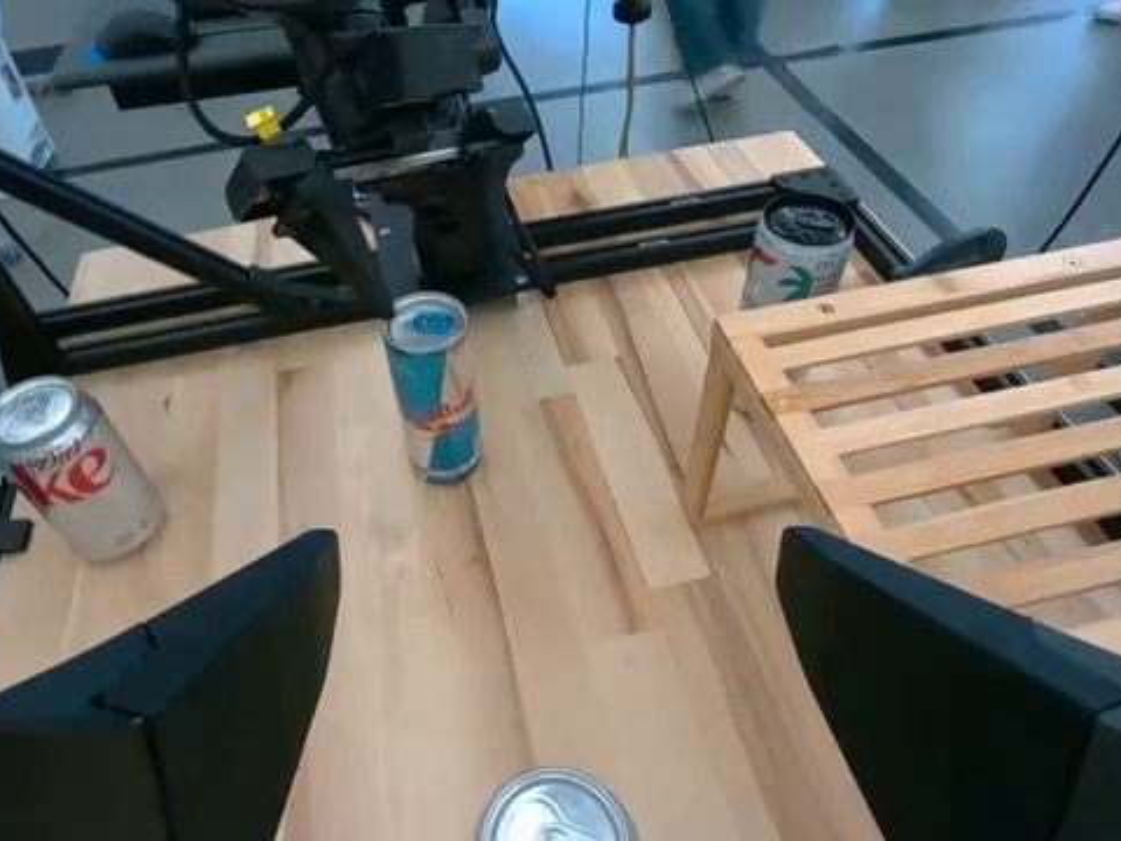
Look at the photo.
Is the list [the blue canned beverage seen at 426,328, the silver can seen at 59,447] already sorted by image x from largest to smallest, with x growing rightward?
Yes.
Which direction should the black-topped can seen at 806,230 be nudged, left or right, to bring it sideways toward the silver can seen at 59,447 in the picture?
Left.
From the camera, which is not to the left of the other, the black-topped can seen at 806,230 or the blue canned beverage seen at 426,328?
The black-topped can.
